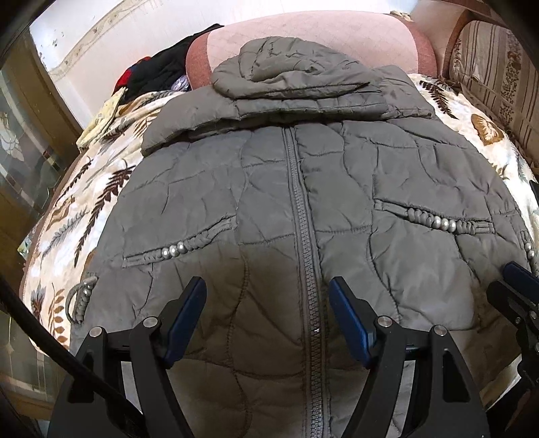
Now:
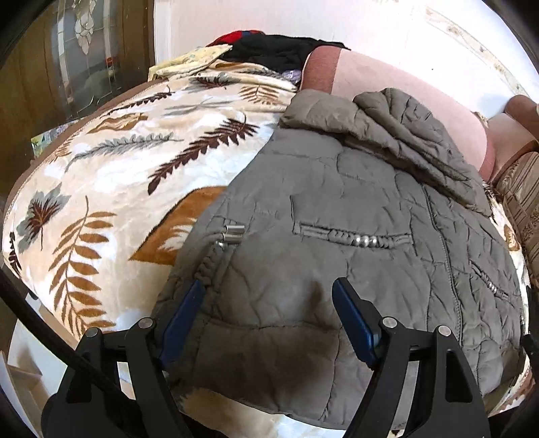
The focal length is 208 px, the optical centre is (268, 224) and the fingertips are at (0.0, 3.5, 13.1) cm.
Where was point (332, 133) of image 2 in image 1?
[174, 139]
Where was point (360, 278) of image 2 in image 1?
[159, 294]
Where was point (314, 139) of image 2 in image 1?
[158, 158]
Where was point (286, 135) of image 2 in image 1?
[139, 168]
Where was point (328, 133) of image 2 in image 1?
[171, 142]
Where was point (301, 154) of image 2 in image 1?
[140, 185]
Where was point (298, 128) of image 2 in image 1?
[152, 152]
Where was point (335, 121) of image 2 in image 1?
[166, 129]
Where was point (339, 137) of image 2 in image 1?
[184, 137]
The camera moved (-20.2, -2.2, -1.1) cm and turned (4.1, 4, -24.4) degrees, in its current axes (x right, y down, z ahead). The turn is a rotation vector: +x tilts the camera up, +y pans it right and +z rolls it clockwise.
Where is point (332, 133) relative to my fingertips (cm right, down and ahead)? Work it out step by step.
In image 1: (174, 139)
Lens distortion: too large to triangulate
Depth by eye ≈ 29.5 cm
Right of the camera ≈ 10.2 cm
Down from the camera ≈ -14.4 cm
From the fingertips = (right, down, depth) - fingertips = (10.2, -14.4, 29.5) - (0.0, 3.5, 13.1) = (10.2, -17.9, 16.4) cm
Between the fingers? no
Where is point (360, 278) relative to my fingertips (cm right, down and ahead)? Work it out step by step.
In image 1: (159, 294)
Lens distortion: too large to triangulate
Depth by eye ≈ 15.7 cm
Right of the camera ≈ 7.7 cm
Down from the camera ≈ 4.4 cm
From the fingertips = (right, down, depth) - fingertips = (7.7, 4.4, 15.7) - (0.0, 3.5, 13.1) = (7.7, 0.9, 2.6) cm
Between the fingers? no
